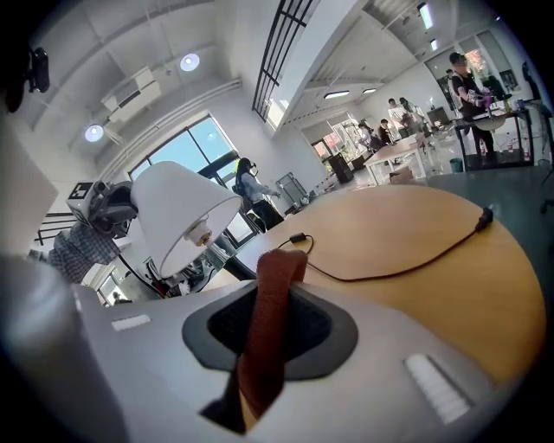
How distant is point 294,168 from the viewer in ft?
12.884

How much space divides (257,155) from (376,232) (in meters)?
3.990

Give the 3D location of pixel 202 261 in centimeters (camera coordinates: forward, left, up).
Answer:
(346.1, 214.2, -126.4)

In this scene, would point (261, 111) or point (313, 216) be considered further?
point (261, 111)

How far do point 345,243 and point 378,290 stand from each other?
147mm

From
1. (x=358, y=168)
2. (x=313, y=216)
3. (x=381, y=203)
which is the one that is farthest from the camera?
(x=358, y=168)

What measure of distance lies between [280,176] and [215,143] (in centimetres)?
230.9

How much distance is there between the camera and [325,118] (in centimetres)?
413.6

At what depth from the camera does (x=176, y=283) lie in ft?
9.692

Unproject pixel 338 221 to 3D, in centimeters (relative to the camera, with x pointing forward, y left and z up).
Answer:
(40.0, -20.1, -0.7)

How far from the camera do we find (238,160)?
3783 millimetres

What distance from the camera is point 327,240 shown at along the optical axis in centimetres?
34.4

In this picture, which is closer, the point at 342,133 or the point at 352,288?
the point at 352,288

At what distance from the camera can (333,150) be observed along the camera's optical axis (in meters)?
4.395

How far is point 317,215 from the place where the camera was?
0.547 m

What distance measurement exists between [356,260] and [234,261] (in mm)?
228

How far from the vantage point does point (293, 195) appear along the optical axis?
3852 millimetres
